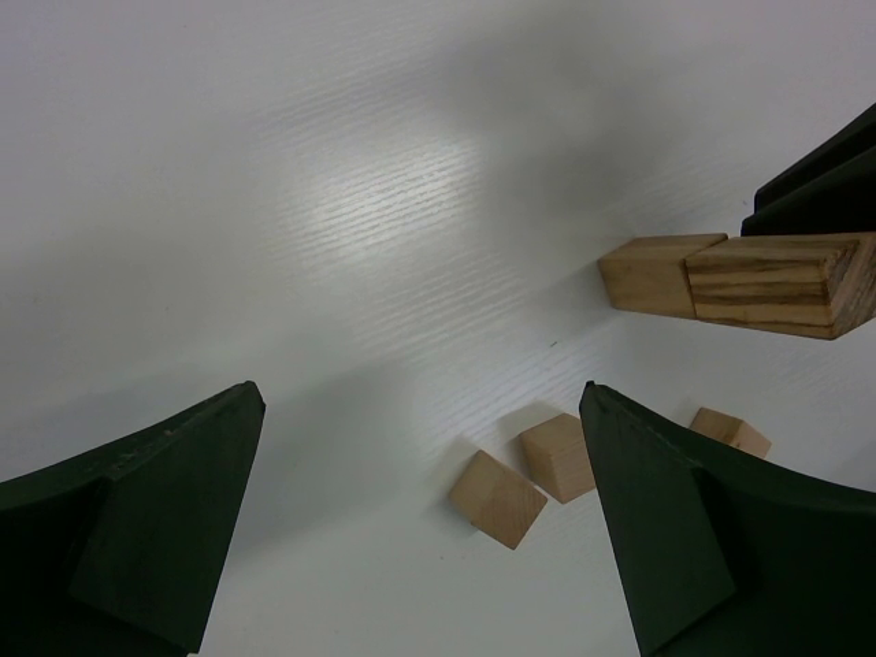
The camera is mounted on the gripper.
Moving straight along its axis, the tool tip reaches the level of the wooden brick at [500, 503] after 15mm.
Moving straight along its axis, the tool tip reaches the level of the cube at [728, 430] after 65mm.
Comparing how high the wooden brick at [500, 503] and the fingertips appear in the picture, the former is lower.
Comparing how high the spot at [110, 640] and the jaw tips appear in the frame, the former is lower.
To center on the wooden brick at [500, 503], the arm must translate right.
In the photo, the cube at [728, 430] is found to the right of the gripper.
